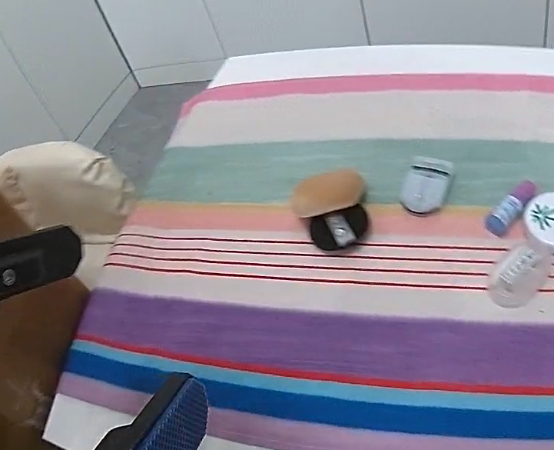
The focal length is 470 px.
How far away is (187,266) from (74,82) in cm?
123.7

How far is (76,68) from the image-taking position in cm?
140.4

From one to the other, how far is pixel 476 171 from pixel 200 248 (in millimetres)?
267

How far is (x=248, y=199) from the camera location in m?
0.466

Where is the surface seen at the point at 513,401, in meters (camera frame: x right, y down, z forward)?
(0.154, 0.119, 0.272)

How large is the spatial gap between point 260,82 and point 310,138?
14.6 centimetres

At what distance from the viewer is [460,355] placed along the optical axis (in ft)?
1.004

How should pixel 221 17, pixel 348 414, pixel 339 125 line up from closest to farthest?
pixel 348 414, pixel 339 125, pixel 221 17

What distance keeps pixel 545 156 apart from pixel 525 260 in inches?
5.23

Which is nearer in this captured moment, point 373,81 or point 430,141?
point 430,141

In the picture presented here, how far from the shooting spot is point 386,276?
1.198ft

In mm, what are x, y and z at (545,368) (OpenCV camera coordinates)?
(181, 99, 277)

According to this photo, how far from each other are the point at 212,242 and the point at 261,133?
148 mm

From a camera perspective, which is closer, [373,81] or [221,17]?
[373,81]

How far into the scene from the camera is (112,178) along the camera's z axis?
532 millimetres

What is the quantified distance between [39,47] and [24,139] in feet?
0.908

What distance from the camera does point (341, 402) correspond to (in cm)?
31.6

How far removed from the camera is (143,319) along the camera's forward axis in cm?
41.8

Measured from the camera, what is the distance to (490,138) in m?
0.420

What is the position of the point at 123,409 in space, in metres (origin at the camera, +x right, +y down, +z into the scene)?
(-0.138, 0.151, 0.368)

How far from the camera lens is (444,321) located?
326mm

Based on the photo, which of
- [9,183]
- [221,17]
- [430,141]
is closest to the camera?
[430,141]

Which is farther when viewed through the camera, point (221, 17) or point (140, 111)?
point (140, 111)
